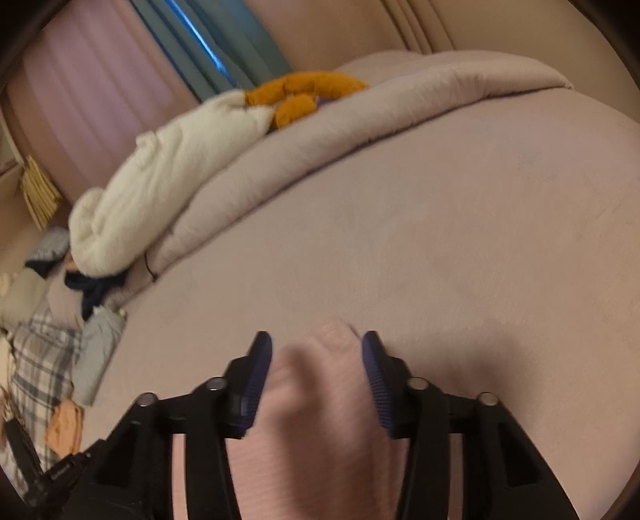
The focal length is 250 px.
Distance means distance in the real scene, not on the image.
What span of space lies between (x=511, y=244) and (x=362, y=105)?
29.9 centimetres

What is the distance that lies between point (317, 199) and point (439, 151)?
0.169 meters

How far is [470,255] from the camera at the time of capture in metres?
0.152

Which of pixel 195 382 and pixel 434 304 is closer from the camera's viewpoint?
pixel 434 304

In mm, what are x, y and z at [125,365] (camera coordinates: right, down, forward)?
(-333, 154, 302)

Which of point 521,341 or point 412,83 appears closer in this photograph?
point 521,341

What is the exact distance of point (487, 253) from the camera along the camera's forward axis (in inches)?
5.71

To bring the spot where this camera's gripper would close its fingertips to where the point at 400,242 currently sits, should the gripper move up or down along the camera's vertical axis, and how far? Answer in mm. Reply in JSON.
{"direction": "up", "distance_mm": 63}

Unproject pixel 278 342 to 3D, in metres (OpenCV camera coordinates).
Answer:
(-0.033, 0.054, 0.189)

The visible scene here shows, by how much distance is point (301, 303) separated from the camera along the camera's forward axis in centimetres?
20.5

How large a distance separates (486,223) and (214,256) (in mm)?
353

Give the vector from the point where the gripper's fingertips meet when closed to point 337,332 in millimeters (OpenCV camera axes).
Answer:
(11, 3, 34)

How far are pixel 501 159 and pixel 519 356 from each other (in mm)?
211

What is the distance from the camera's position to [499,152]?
0.197 meters

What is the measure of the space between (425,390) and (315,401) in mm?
85

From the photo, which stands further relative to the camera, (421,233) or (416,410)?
(421,233)

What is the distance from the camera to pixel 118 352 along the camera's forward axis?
348 mm

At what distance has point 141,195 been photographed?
32.8cm

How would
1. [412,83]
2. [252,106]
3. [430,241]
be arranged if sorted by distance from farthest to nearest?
[252,106] → [412,83] → [430,241]

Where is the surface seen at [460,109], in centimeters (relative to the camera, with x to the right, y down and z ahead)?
(23.7, -27.9, 29.6)

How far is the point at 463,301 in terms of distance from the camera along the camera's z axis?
0.448 feet

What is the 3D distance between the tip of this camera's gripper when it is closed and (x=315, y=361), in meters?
0.033

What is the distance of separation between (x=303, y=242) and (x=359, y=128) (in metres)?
0.204

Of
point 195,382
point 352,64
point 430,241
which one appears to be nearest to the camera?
point 430,241

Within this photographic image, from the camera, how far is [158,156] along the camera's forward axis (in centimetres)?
33.1

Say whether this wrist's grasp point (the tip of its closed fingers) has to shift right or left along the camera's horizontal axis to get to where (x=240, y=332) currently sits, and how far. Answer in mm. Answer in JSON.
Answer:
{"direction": "left", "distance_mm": 76}

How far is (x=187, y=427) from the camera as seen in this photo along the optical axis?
54 mm
